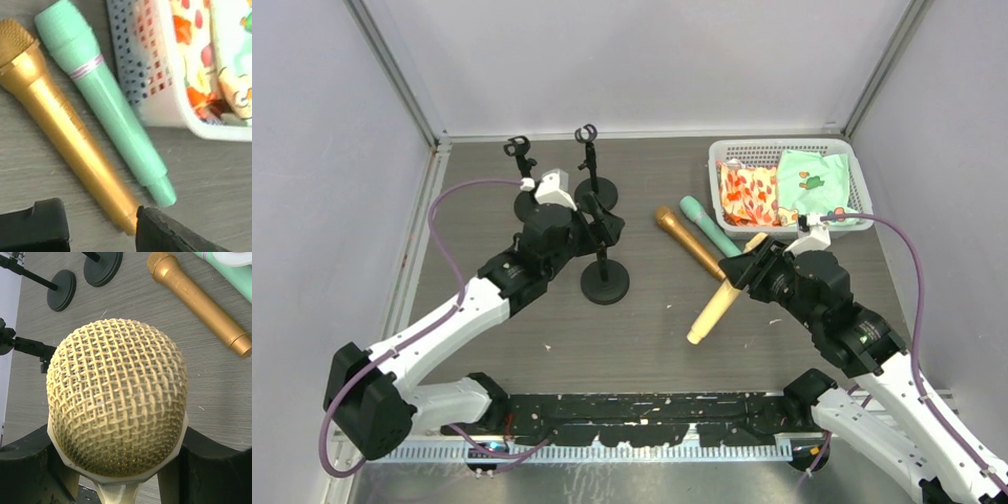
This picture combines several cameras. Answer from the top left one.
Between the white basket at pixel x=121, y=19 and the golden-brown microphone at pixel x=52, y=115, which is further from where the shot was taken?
The white basket
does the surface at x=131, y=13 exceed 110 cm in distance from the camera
No
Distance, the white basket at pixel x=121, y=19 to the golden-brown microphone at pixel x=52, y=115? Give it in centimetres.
14.9 cm
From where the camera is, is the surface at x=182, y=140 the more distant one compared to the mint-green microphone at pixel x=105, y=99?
Yes
